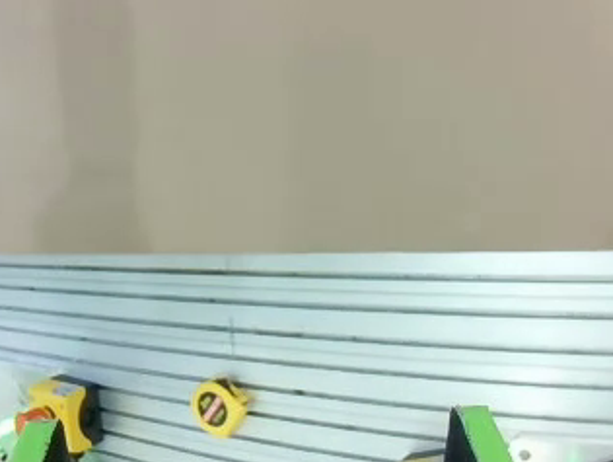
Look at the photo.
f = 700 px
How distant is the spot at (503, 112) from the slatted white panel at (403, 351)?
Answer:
11.0 in
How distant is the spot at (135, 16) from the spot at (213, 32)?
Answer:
3.3 in
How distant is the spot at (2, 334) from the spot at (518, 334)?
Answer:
27.7 in
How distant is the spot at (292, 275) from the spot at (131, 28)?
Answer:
11.0 in
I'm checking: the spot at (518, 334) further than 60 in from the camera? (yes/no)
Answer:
no
